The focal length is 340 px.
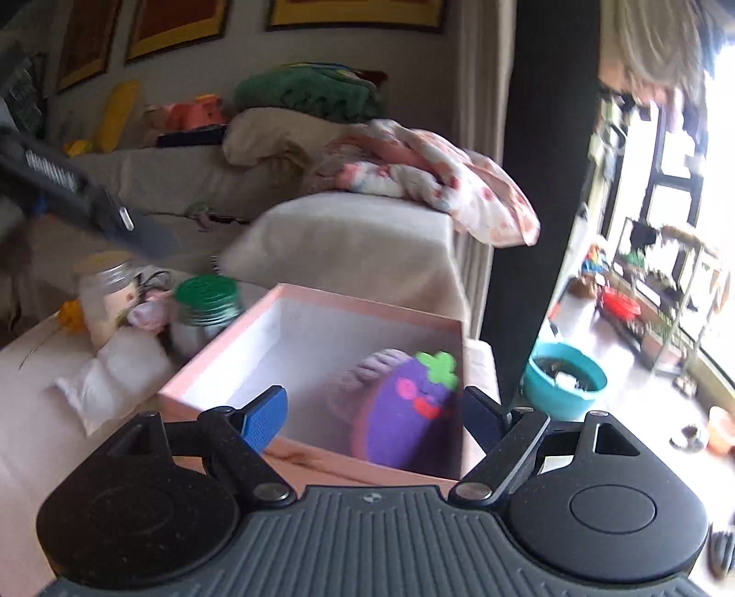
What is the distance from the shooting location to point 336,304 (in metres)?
0.354

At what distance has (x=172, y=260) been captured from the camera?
70.8 cm

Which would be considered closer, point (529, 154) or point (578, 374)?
point (529, 154)

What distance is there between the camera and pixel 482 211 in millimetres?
541

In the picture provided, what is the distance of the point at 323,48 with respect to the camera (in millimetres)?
1008

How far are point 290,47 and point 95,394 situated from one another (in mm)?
1362

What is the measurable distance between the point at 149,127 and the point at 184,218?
592 millimetres

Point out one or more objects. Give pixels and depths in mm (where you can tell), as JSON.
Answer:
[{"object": "white pouch", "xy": [108, 372], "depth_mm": 270}, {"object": "green cushion", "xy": [313, 94], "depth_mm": 869}, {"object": "bench", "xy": [28, 427]}, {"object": "green-lidded jar", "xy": [205, 306], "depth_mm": 276}, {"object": "pale lilac ring toy", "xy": [379, 361]}, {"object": "floral blanket", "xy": [437, 184], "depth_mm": 518}]

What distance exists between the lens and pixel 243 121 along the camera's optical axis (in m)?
0.925

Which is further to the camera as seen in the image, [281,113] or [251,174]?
[251,174]

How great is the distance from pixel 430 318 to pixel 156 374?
0.886ft

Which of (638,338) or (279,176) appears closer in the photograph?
(279,176)

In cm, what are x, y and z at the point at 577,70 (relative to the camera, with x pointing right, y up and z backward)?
(56.8, 67.6, -64.4)

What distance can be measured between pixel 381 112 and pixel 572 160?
62.3cm

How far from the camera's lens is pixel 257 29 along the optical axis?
3.270ft

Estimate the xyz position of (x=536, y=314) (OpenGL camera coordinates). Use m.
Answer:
(0.527, -0.004, -1.017)

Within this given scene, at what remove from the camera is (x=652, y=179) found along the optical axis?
2.079 m

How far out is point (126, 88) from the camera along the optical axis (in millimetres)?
1123
